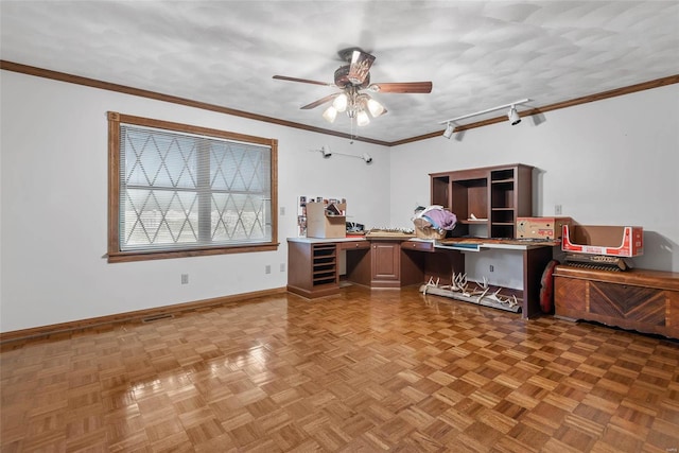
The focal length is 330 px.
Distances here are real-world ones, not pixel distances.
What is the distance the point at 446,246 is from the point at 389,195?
2.29m

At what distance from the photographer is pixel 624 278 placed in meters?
3.20

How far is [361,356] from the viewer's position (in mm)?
2689

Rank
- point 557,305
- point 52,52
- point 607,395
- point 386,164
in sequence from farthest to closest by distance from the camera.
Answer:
point 386,164, point 557,305, point 52,52, point 607,395

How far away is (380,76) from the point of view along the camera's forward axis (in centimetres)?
342

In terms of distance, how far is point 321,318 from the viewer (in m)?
3.70

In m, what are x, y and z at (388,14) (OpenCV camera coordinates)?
(0.35, -1.48, 2.33)

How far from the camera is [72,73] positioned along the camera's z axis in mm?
3342

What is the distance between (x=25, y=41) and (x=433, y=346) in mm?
4253

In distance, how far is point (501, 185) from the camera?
4711 mm

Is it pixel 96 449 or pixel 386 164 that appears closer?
pixel 96 449

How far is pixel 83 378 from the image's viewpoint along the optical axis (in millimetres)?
2379

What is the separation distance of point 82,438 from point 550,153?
5273mm

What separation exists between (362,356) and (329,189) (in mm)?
3343

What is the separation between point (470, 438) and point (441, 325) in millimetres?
1804

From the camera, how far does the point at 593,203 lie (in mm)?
3994

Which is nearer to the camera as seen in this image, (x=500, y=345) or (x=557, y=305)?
(x=500, y=345)

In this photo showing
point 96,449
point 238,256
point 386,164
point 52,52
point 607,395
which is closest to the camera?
point 96,449

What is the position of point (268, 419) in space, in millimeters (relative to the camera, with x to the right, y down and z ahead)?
(-398, 1089, 1879)

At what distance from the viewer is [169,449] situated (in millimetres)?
1647

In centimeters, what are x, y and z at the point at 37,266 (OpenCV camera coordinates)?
(-292, 39, 323)

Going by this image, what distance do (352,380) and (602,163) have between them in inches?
152
